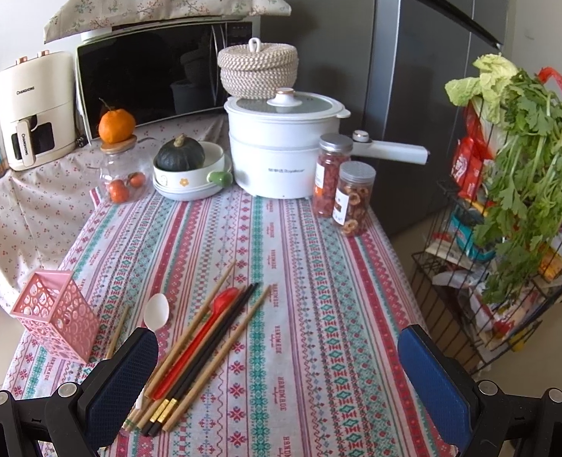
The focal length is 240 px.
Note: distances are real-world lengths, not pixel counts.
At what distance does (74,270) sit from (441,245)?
0.717 meters

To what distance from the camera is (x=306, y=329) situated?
0.340 meters

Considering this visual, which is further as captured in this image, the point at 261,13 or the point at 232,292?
the point at 261,13

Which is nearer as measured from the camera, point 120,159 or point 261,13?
point 120,159

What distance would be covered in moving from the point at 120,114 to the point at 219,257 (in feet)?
1.218

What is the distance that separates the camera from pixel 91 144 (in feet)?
1.987

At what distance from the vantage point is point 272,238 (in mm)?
481

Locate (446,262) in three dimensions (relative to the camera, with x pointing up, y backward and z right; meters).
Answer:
(-0.067, -0.514, 0.347)

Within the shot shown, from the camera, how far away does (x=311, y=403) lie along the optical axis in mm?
259

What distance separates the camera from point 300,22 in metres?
0.710

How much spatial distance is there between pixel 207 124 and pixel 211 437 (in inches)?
29.72

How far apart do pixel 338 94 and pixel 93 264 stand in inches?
28.40

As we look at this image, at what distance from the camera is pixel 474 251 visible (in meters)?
0.421

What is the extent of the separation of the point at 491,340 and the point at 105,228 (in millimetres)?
779

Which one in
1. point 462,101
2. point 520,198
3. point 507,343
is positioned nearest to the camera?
point 520,198

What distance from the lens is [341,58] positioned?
65.5cm

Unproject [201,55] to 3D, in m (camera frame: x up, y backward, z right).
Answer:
(0.450, -0.609, -0.202)

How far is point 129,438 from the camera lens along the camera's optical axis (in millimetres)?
205

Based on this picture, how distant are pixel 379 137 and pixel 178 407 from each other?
2.278ft

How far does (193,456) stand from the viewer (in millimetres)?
202

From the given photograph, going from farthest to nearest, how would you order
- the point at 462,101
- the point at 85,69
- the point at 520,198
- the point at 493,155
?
1. the point at 85,69
2. the point at 493,155
3. the point at 462,101
4. the point at 520,198

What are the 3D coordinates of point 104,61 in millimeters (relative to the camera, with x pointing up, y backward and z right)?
(390, -469, -402)

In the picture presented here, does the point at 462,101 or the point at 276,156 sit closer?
the point at 462,101
